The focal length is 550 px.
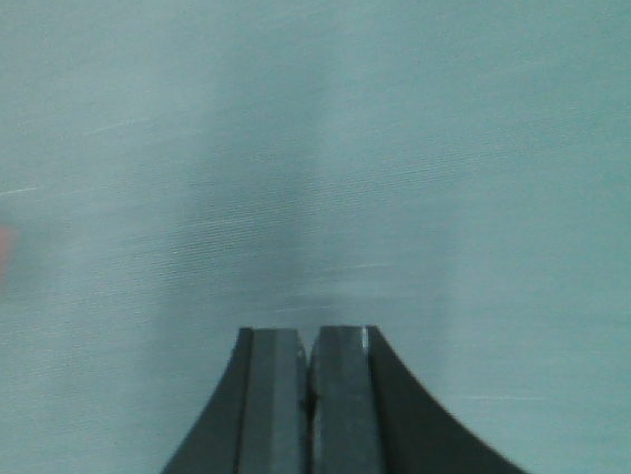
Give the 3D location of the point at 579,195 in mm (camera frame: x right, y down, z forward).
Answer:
(139, -22, 295)

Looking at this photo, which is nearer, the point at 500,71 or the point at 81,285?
the point at 81,285

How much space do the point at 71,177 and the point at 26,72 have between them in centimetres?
7.2

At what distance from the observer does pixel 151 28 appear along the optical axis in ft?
1.042

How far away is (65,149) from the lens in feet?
0.955

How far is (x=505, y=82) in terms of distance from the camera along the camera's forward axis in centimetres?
31.5

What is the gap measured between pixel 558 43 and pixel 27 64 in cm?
30.6

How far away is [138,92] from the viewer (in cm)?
30.4

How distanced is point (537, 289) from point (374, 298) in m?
0.081

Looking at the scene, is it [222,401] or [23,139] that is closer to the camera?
[222,401]

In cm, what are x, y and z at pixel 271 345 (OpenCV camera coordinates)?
(-0.8, 2.1, 10.6)

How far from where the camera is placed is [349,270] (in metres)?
0.278

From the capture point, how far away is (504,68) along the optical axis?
318mm

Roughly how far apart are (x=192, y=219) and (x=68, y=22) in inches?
5.71

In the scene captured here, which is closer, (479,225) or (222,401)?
(222,401)

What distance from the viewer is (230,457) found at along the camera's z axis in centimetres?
7.7

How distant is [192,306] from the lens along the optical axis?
269mm

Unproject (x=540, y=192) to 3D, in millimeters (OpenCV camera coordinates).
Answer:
(118, -24, 294)

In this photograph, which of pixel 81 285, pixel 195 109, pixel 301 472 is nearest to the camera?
pixel 301 472

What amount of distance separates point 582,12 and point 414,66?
112mm

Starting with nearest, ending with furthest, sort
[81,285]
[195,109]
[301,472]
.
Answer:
[301,472], [81,285], [195,109]

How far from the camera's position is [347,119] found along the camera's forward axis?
30.4 centimetres

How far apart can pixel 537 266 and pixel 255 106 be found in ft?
0.561
